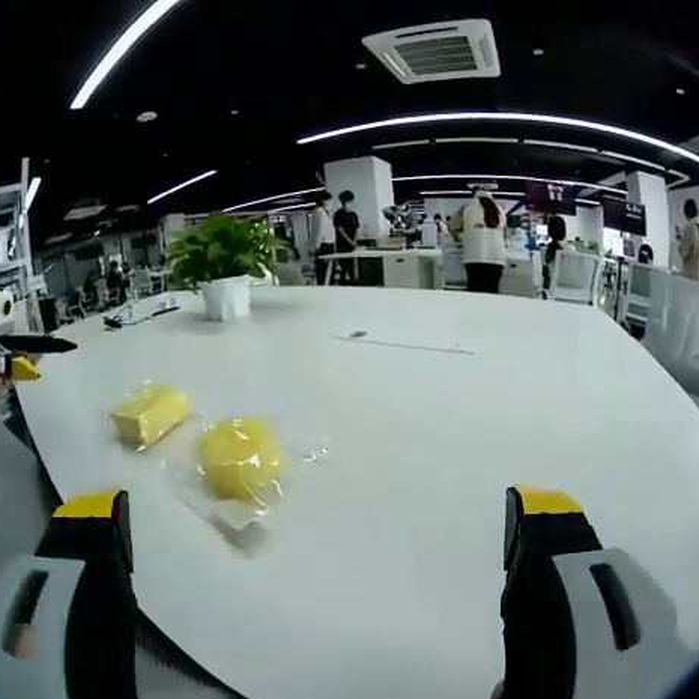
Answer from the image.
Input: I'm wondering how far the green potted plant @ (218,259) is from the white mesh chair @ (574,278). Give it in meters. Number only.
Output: 2.389
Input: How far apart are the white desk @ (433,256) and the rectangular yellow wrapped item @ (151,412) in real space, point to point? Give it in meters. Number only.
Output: 3.185
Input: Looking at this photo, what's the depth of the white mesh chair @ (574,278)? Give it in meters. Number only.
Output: 1.736
